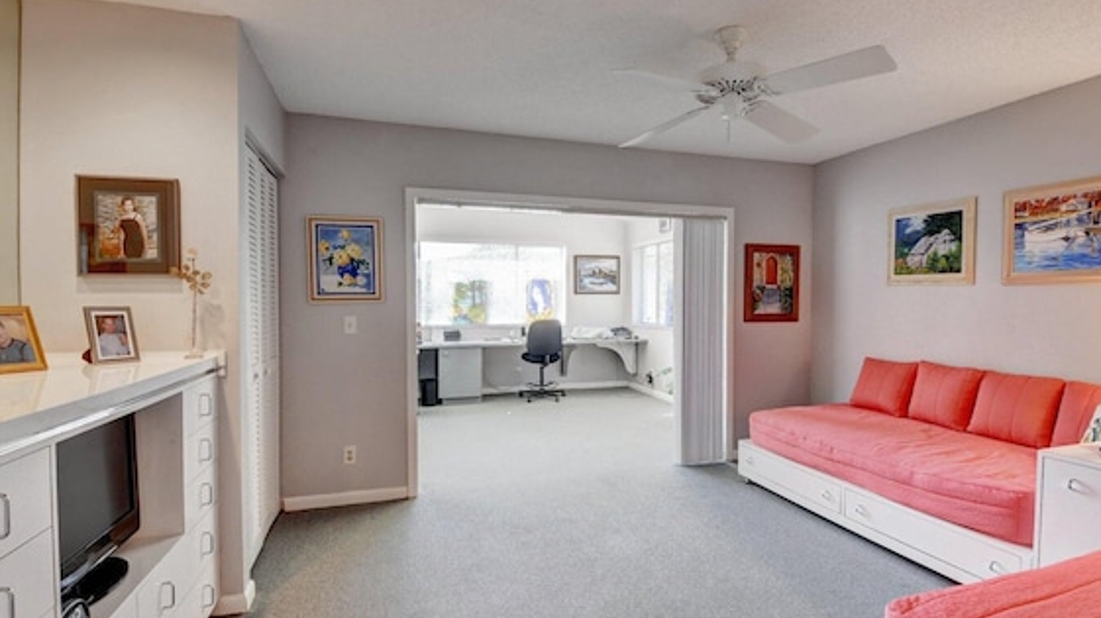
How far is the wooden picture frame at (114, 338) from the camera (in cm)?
203.2
